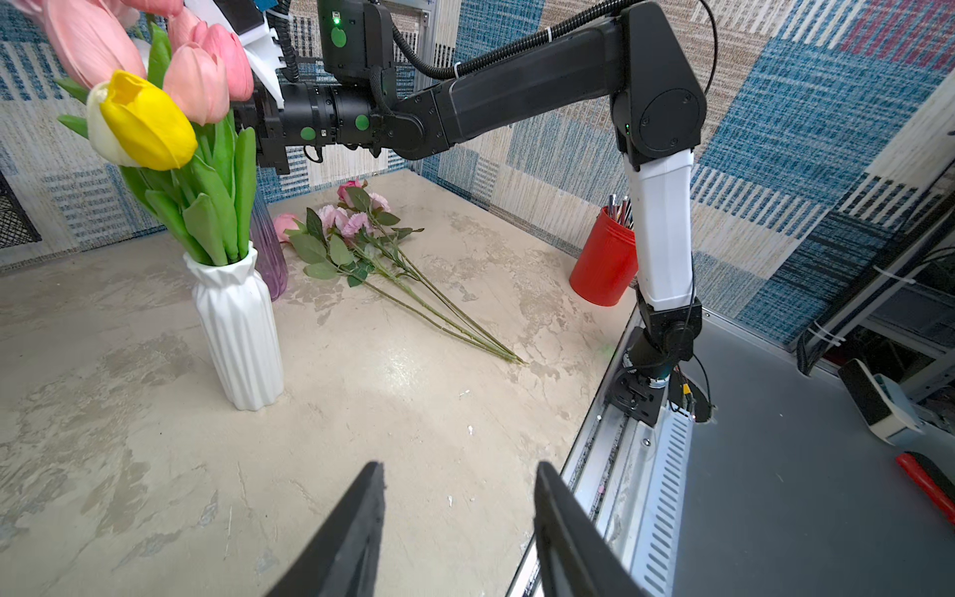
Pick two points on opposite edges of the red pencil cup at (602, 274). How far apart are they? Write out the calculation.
Actual size ~ 15.1 cm
Opposite edges: (590, 301), (625, 227)
Apparent size = sqrt((625 - 590)**2 + (301 - 227)**2) = 82 px
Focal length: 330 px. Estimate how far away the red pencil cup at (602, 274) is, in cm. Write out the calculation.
Depth = focal length * actual size / apparent size = 330 * 15.1 / 82 = 60.8 cm
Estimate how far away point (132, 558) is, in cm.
26.9
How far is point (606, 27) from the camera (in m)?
0.315
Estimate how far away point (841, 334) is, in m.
0.600
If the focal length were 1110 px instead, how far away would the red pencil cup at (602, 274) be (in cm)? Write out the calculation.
Depth = focal length * actual size / apparent size = 1110 * 15.1 / 82 = 204.4 cm
